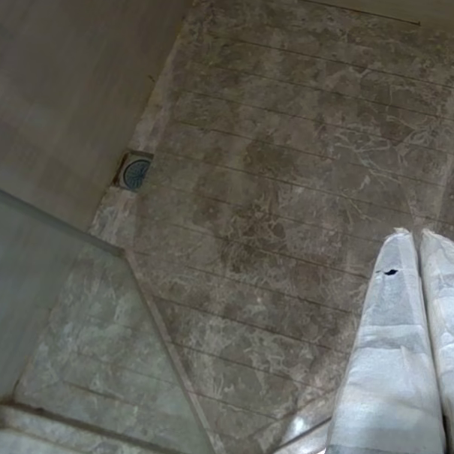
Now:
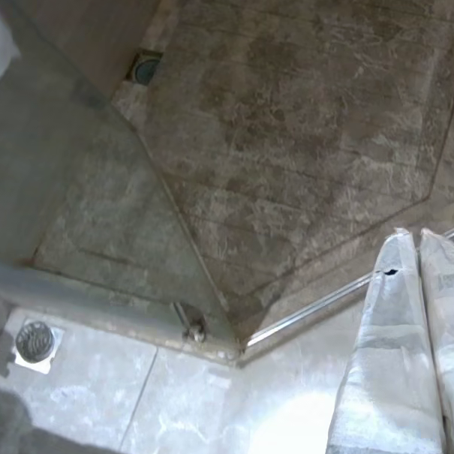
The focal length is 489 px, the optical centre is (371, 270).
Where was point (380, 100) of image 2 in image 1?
[388, 215]
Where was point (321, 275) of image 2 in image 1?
[325, 417]
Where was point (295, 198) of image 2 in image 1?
[296, 328]
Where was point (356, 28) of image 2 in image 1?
[362, 129]
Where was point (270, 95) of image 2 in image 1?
[269, 207]
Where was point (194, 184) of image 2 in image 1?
[188, 309]
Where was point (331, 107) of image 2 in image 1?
[335, 222]
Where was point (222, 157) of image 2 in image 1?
[217, 278]
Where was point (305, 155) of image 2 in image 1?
[307, 278]
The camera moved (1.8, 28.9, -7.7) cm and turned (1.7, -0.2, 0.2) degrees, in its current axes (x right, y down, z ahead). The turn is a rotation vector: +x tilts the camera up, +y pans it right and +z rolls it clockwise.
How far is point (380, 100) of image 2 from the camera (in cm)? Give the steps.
Same point in image 1: (388, 215)
Lens distortion: small
Without the rotation = (388, 215) rotated by (-1.7, 0.2, -0.2) degrees = (389, 230)
Disparity in y = 230 - 100 = 130 px
Pixels from centre = 230 - 270 = -40 px
Depth = (focal length * move down - pixels from centre * move ahead) / disparity = (489 * 28.9 - (-40) * (-7.7)) / 130 = (14132.1 - 308) / 130 = 13824.1 / 130 = 106.3 cm
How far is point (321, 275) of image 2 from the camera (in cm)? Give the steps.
Same point in image 1: (325, 417)
Lens distortion: small
Without the rotation = (325, 417) rotated by (-1.7, 0.2, -0.2) degrees = (327, 433)
Disparity in y = 433 - 275 = 158 px
Pixels from centre = 433 - 270 = 163 px
Depth = (focal length * move down - pixels from centre * move ahead) / disparity = (489 * 28.9 - 163 * (-7.7)) / 158 = (14132.1 - (-1255.1)) / 158 = 15387.2 / 158 = 97.4 cm
